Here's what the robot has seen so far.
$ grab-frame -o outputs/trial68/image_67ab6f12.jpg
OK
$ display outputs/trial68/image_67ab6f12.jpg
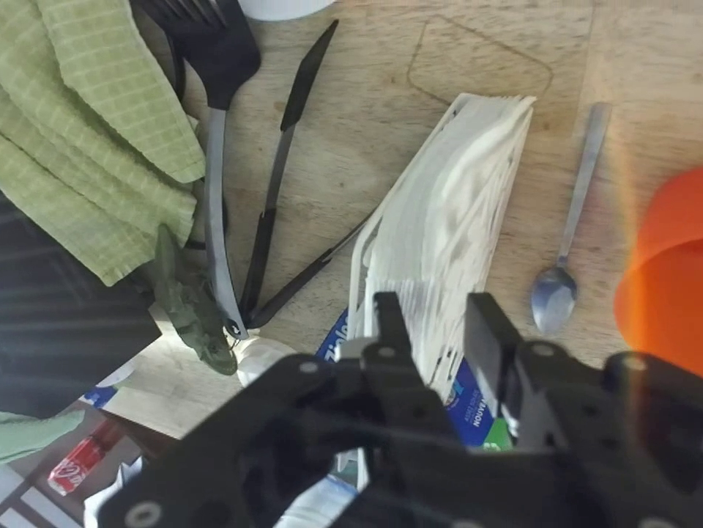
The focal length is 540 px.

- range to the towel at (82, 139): 37.7 centimetres
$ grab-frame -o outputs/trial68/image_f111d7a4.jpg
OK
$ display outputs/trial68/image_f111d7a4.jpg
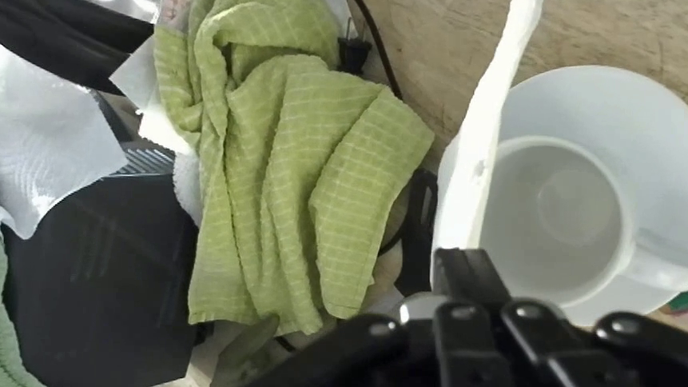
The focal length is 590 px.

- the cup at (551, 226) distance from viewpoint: 39.1 centimetres
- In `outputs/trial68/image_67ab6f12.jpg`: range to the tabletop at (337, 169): 37.0 centimetres
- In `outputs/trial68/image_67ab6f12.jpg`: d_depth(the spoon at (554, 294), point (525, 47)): 6.0 centimetres
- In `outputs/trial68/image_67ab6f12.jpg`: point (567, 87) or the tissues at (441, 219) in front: the tissues at (441, 219)
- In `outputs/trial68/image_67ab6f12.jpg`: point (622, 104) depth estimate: 27.4 centimetres
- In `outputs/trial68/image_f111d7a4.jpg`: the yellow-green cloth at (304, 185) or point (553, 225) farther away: the yellow-green cloth at (304, 185)
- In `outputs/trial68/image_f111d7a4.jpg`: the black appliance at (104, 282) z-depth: 47.0 centimetres
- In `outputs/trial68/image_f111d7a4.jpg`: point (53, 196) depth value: 38.9 centimetres
